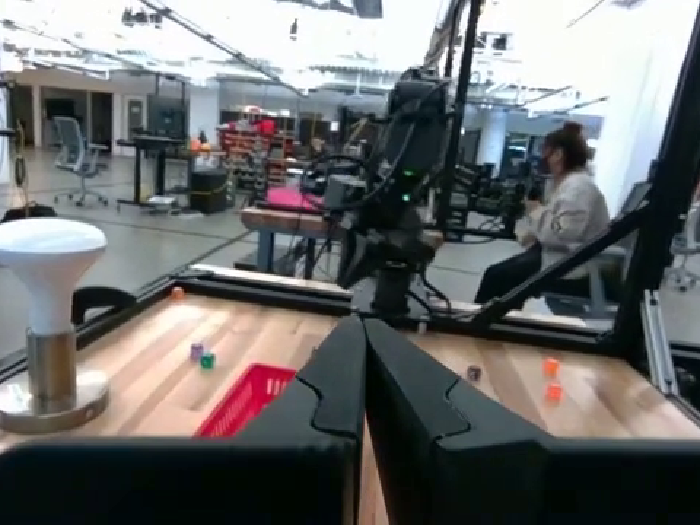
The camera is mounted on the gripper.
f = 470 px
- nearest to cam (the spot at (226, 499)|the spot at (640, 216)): the spot at (226, 499)
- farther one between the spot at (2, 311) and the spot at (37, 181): the spot at (37, 181)
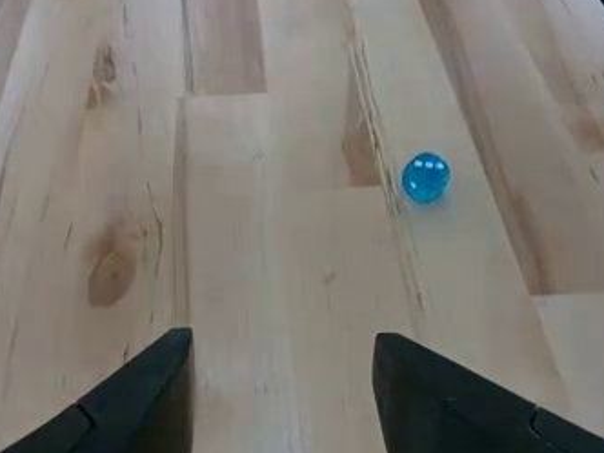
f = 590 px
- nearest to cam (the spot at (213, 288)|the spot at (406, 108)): the spot at (213, 288)
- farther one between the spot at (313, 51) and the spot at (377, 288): the spot at (313, 51)
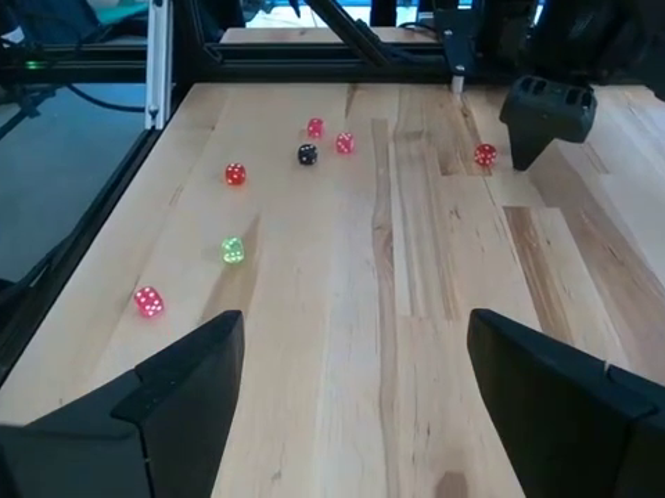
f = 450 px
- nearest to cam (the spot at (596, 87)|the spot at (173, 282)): the spot at (173, 282)
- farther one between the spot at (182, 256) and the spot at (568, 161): the spot at (568, 161)
